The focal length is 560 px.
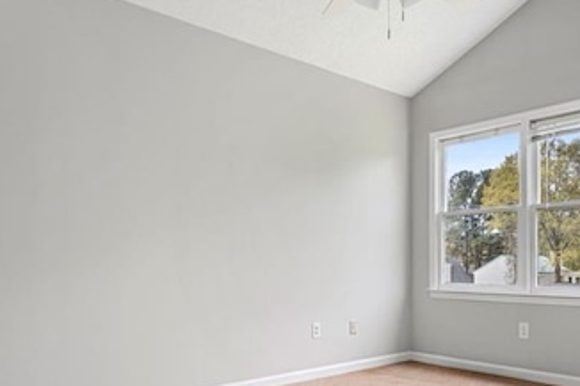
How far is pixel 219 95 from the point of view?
4.00 metres

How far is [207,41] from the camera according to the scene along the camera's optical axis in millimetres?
3976

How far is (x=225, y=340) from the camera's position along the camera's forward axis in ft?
12.5

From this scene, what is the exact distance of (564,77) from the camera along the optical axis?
4091mm

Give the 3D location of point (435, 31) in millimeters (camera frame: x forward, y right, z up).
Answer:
(4392, 1122, 1223)

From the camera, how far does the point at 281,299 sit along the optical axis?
415 cm

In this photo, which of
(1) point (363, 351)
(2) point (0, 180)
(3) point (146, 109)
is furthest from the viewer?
(1) point (363, 351)

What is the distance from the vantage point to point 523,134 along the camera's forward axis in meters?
4.34

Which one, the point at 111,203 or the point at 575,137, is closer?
the point at 111,203

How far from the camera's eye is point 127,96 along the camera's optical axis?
3581 mm

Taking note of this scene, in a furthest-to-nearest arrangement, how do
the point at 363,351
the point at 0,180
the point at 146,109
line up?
the point at 363,351 → the point at 146,109 → the point at 0,180

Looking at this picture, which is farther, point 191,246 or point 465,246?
point 465,246

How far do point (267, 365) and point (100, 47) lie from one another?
236 centimetres

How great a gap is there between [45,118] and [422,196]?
317cm

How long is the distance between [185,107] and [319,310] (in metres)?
1.82

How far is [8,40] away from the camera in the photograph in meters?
3.21

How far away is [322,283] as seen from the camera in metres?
4.42

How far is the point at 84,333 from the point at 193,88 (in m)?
1.71

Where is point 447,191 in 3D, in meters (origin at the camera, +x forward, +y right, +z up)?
(4.99, 1.42, 0.01)

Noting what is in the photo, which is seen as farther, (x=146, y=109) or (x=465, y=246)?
(x=465, y=246)

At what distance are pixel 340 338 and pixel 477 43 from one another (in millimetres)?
2689

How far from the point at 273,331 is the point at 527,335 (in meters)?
1.96

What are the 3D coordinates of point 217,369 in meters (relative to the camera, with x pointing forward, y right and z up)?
(3.76, -0.49, -1.21)
